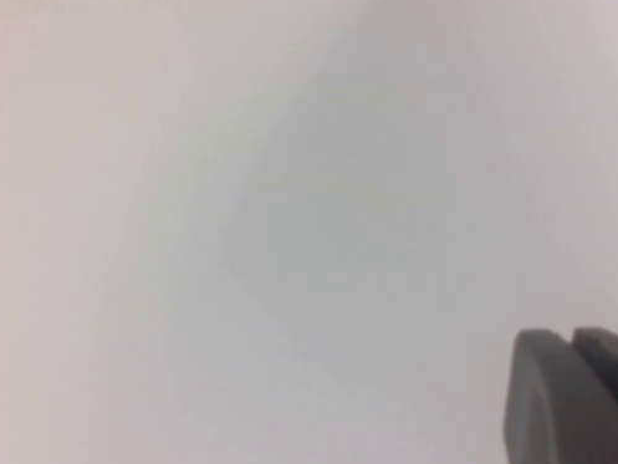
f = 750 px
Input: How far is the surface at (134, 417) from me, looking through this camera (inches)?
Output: 22.4 in
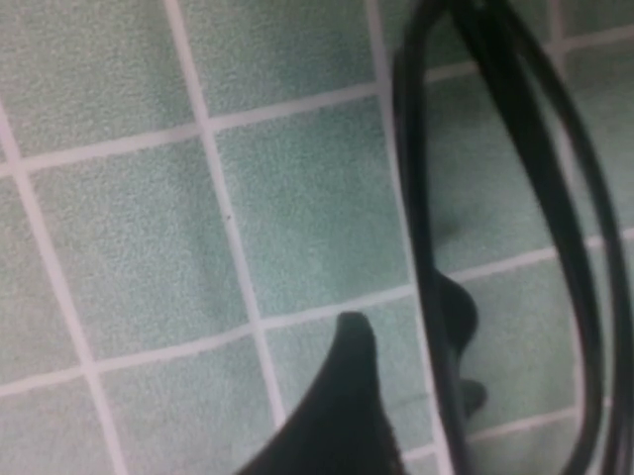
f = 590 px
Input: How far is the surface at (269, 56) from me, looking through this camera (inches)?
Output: 4.9 in
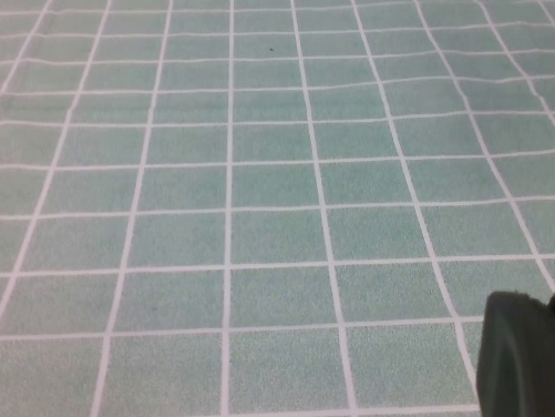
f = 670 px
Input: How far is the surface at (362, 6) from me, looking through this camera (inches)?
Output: 19.8 in
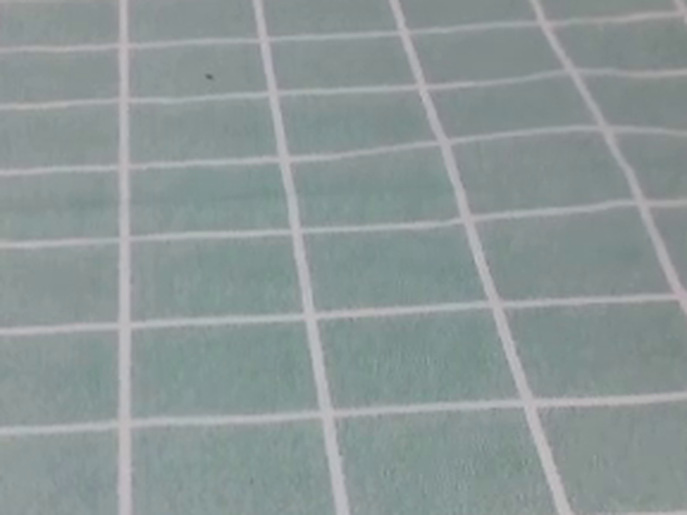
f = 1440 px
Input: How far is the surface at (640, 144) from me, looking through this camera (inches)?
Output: 17.1 in
